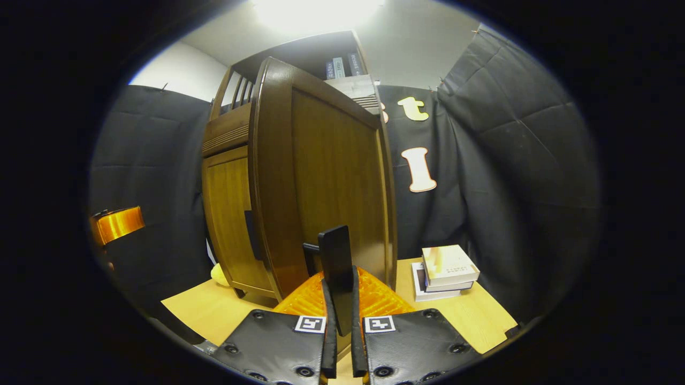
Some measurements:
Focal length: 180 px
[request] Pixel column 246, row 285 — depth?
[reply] Roughly 17.1 in
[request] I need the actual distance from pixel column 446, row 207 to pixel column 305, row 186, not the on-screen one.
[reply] Roughly 42.4 in
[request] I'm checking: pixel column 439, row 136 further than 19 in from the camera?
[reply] Yep
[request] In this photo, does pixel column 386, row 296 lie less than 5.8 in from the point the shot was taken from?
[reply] Yep
